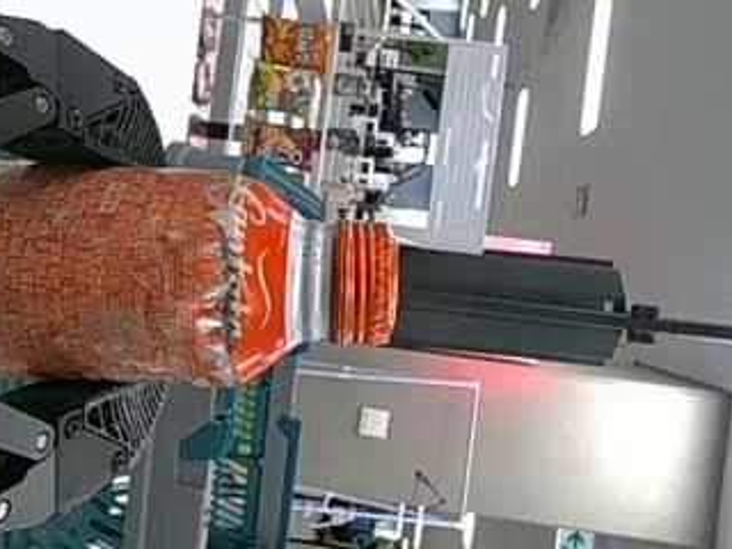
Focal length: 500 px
**Who's closer to the camera, the point at 701,348 or the teal basket at 257,456?**
The teal basket at 257,456.

**How far is the point at 486,467 from me, looking through this camera?**
228 centimetres.

**Compare the depth of the point at 174,456 and the point at 678,367. Which is farther?**
The point at 678,367.

**Please determine how far apart the teal basket at 257,456 and the point at 701,348 are.**
263 centimetres.

**camera to the point at 623,133 distance pls**
369 centimetres.

